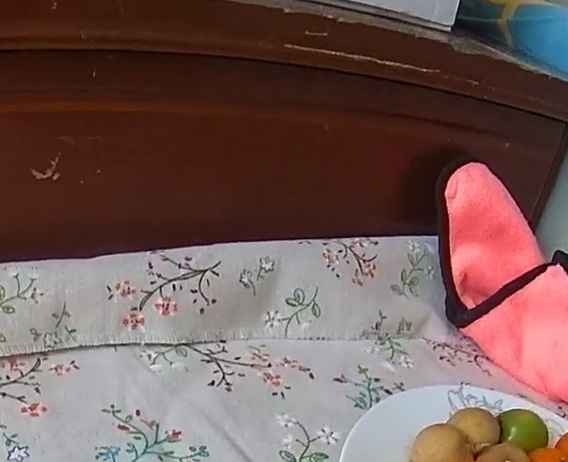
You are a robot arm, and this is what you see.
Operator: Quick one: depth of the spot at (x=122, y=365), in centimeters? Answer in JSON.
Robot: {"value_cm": 30.0}
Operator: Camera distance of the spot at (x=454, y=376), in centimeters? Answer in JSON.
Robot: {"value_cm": 36.5}
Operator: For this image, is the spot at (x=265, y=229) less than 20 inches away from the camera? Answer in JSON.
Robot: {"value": true}
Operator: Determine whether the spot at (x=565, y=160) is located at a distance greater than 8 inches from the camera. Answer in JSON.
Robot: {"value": true}
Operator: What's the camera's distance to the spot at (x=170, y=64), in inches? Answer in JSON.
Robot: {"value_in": 12.1}
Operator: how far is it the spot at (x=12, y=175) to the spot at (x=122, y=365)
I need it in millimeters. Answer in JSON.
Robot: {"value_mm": 114}
